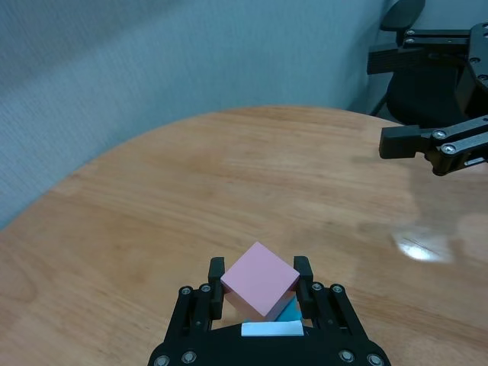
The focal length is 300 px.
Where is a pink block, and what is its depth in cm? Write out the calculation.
Pixel: (260, 281)
Edges: (239, 310), (279, 257)
Size in pixels = sqrt((279 - 239)^2 + (310 - 257)^2) = 66 px
True size ≈ 3.4 cm
Depth = focal length * true size / size in pixels = 300 * 3.4 / 66 = 15.5 cm
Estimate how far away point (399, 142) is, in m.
0.16
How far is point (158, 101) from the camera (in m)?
0.47
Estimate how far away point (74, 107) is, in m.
0.37
